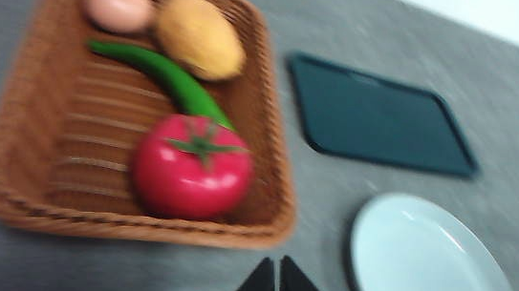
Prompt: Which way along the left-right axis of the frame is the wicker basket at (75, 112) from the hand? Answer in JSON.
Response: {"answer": "left"}

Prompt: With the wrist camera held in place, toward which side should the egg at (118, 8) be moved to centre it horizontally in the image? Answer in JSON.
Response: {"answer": "right"}

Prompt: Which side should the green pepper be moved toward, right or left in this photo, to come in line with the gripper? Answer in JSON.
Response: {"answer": "right"}

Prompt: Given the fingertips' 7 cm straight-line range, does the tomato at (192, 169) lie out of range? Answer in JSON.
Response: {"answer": true}

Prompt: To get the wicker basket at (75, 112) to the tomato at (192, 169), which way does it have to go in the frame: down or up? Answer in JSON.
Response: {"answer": "down"}

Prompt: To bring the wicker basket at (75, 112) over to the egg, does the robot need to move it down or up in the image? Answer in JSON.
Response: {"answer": "up"}

